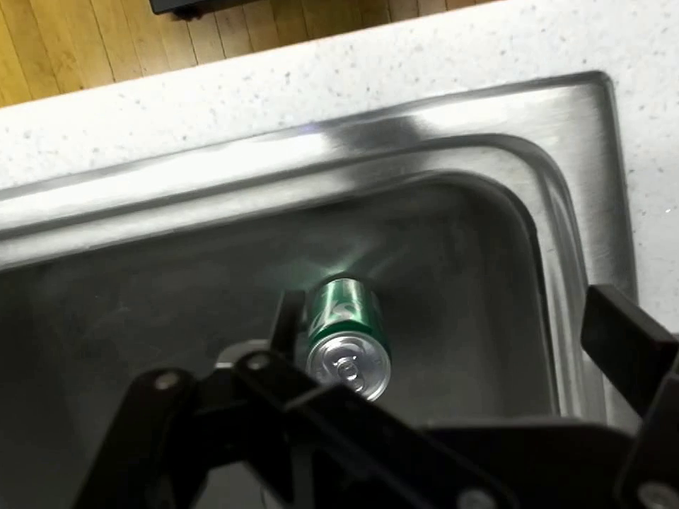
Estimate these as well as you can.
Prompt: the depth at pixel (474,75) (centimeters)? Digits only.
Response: 26.2

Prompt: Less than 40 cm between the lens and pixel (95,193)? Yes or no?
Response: yes

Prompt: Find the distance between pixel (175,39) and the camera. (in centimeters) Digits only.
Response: 106.6

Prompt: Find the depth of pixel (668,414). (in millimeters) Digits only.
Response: 84

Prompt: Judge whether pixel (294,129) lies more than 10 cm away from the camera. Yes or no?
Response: yes

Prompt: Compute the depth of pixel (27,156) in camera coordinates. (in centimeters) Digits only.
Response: 27.0

